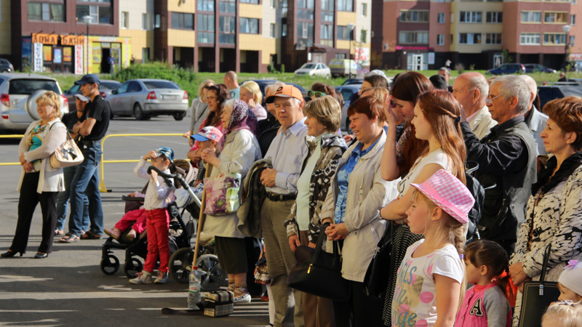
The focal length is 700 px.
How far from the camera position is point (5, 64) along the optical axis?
2227 inches

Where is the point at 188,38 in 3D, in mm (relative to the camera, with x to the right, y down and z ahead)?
(-11273, -13742, 76625)

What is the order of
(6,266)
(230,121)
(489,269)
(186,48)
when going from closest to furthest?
(489,269) < (230,121) < (6,266) < (186,48)

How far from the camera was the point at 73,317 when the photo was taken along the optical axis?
21.5ft

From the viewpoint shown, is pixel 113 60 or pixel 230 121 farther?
pixel 113 60

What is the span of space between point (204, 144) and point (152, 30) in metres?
70.9

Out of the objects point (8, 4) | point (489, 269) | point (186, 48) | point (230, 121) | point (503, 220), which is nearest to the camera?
point (489, 269)

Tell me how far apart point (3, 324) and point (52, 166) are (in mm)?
2850

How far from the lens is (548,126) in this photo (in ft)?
14.2

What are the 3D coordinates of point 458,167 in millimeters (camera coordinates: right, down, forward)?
(991, 24, 4137)

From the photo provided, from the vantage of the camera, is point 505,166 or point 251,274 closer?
point 505,166

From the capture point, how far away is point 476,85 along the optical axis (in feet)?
19.9

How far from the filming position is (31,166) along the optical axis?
28.8ft

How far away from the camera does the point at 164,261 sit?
7746 millimetres

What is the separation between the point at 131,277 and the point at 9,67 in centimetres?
5174

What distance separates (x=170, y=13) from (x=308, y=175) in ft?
235

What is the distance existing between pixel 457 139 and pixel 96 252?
20.5 feet

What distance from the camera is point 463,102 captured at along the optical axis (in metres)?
6.12

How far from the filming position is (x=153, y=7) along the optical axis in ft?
246

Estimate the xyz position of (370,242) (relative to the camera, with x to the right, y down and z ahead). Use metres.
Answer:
(0.54, 0.53, 4.74)

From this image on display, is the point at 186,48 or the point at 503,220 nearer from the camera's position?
the point at 503,220

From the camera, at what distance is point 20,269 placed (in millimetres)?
8227

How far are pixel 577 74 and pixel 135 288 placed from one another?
174ft
